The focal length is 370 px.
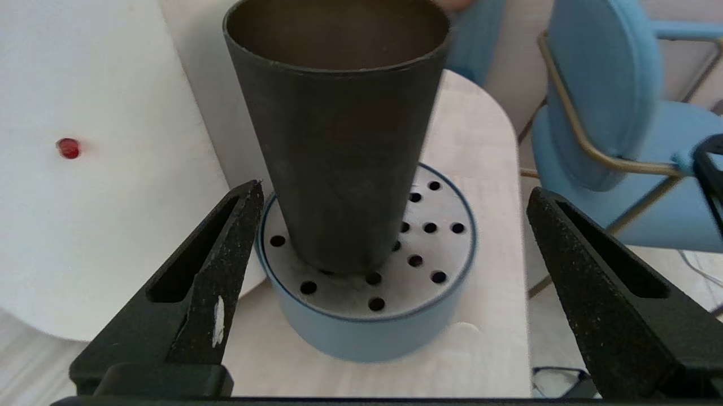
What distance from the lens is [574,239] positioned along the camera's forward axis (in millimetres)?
100

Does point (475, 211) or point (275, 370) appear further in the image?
point (475, 211)

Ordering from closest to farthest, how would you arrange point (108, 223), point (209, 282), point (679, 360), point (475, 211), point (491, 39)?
point (679, 360), point (209, 282), point (108, 223), point (475, 211), point (491, 39)

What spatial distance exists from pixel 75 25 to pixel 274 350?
190 millimetres

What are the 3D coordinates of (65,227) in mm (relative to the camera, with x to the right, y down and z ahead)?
(-132, 9, 163)

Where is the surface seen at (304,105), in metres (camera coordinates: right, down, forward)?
(-0.020, -0.034, 0.123)

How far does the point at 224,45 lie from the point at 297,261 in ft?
0.384

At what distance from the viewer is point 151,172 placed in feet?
0.508

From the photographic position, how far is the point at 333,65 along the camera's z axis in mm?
173

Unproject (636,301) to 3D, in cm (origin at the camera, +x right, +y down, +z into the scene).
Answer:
(5.8, 2.0, 7.8)

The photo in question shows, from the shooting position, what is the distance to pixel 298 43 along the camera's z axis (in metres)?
0.162

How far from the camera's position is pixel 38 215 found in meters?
0.156

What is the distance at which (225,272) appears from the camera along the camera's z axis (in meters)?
0.098

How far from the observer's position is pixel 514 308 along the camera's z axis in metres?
0.235

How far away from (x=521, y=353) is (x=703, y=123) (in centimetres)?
92.1

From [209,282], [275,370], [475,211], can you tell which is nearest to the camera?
[209,282]

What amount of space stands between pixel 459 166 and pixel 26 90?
0.947ft

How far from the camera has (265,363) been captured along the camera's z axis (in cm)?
22.5

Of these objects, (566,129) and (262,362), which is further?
(566,129)

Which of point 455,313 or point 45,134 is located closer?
point 45,134

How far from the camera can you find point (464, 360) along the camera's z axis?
0.216 metres

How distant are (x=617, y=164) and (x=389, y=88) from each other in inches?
23.16

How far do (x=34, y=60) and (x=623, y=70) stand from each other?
2.025 feet
